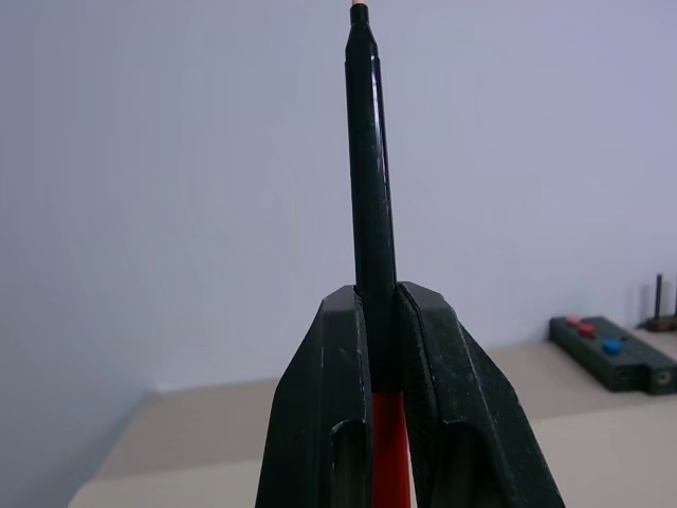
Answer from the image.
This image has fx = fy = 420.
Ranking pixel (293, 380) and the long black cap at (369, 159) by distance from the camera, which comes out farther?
The long black cap at (369, 159)

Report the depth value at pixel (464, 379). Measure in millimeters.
Roughly 65mm

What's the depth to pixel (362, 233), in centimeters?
Roughly 9.8cm

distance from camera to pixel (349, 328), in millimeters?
Roughly 76mm

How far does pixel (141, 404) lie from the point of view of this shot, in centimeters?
Roughly 64.2cm

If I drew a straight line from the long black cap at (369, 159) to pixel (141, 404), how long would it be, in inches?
Roughly 26.7in

